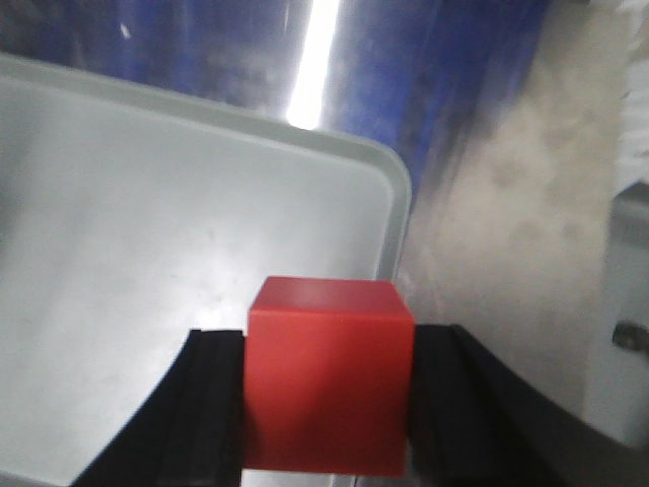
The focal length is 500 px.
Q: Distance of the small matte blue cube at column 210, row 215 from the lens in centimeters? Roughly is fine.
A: This photo doesn't show any small matte blue cube.
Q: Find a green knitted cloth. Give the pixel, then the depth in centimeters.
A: I can't find the green knitted cloth in this picture.
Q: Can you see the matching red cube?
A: Yes
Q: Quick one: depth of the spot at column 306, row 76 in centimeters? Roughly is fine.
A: 35 cm
